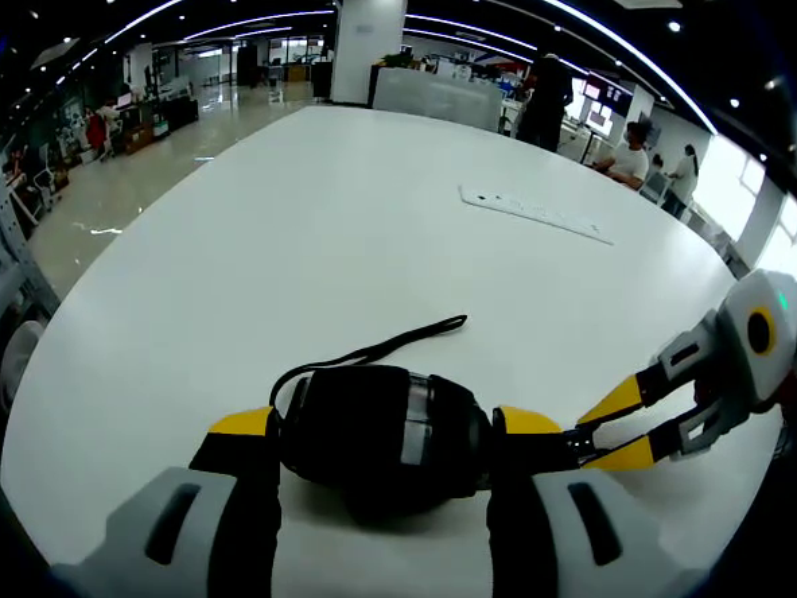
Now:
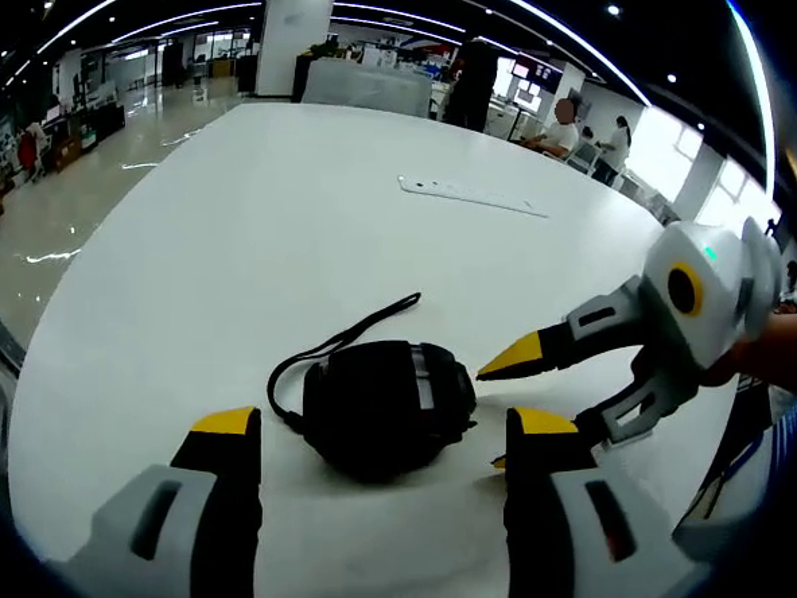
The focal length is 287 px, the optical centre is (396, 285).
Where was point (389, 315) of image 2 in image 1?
[429, 336]
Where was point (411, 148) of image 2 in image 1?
[478, 162]
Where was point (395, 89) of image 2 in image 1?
[468, 104]
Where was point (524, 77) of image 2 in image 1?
[595, 98]
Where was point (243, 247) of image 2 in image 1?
[286, 244]
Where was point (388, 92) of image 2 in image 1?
[461, 106]
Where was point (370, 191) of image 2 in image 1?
[430, 201]
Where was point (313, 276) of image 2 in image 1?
[353, 283]
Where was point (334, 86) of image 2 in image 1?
[406, 96]
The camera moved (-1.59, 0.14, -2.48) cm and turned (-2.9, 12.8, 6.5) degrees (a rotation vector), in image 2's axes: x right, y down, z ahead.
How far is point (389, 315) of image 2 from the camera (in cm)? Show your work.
In image 1: (429, 336)
Lens distortion: small
With the camera's turn undone = (429, 336) rotated by (2.9, -12.8, -6.5) degrees = (369, 321)
Shift in x = 369 − 389 = -20 px
Pixels from centre = 369 − 396 = -27 px
Depth = (focal length × move right − pixels from centre × move ahead) ÷ shift = (287 × (-1.59) − (-27) × (-2.48)) ÷ (-20) = (-456.33 − 66.96) ÷ (-20) = -523.29 ÷ (-20) = 26.2 cm
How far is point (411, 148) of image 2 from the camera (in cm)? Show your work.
In image 1: (478, 162)
Lens distortion: too large to triangulate
Depth ≈ 60.2 cm
